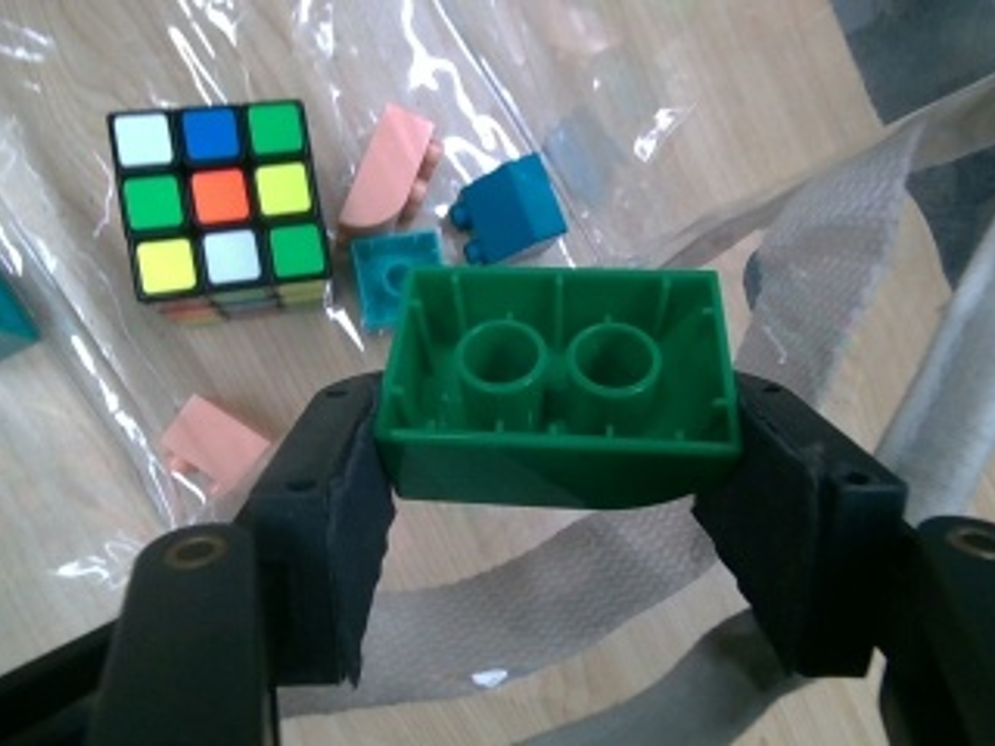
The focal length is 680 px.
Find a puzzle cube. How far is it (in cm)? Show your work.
Location: (212, 163)
Endpoints: (126, 223), (316, 192)
Size in the image = √((316 - 126)² + (223 - 192)²) = 193 px
Actual size ≈ 5.4 cm
Depth = focal length × actual size / size in the image = 680 × 5.4 / 193 = 19.0 cm
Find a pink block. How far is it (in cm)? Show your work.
Location: (402, 156)
Endpoints: (372, 232), (418, 117)
Size in the image = √((418 - 372)² + (232 - 117)²) = 124 px
Actual size ≈ 4.5 cm
Depth = focal length × actual size / size in the image = 680 × 4.5 / 124 = 24.7 cm
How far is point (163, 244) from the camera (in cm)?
19.3
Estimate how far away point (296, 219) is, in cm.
20.2
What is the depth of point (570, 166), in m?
0.288
